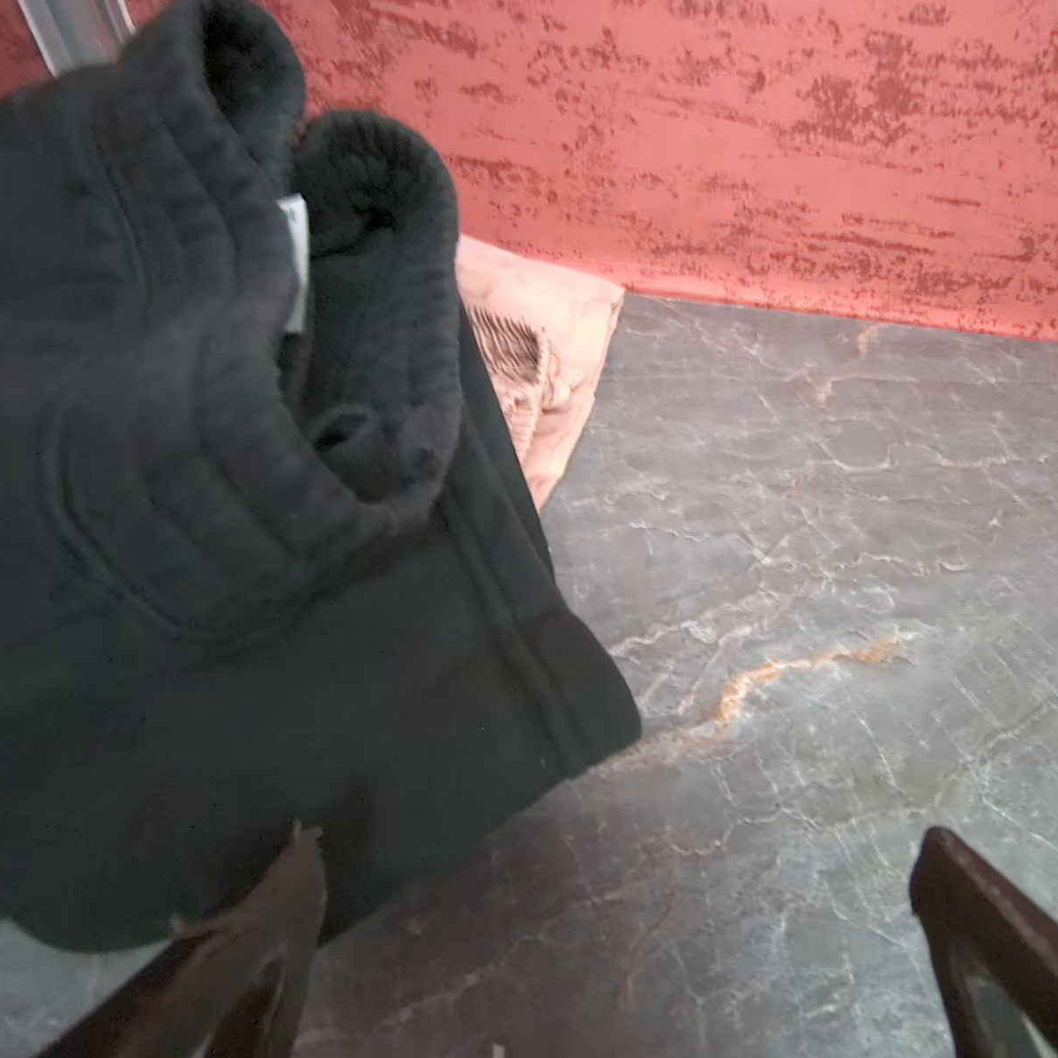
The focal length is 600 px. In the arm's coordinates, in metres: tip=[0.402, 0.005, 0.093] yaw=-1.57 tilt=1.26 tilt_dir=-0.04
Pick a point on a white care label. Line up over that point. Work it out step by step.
White care label: pixel (293, 204)
Where the gripper would land: (578, 984)
Offset right in the picture ~ -0.085 m
Offset up in the picture ~ 0.129 m
Picture right, in the arm's axes = (cos(yaw), sin(yaw)) = (cos(-1.57), sin(-1.57)) = (0.001, -1.000)
Picture up, in the arm's axes = (-sin(yaw), cos(yaw)) = (1.000, 0.001)
Move = offset right * picture right + offset up * picture up = -0.085 * (0.001, -1.000) + 0.129 * (1.000, 0.001) = (0.129, 0.085) m
Goal = tip + move = (0.402, 0.005) + (0.129, 0.085) = (0.531, 0.090) m
Length of the move = sqrt(0.129**2 + 0.085**2) = 0.154 m
Lined up before the move (within 0.02 m)? 0.154 >= 0.02, so no
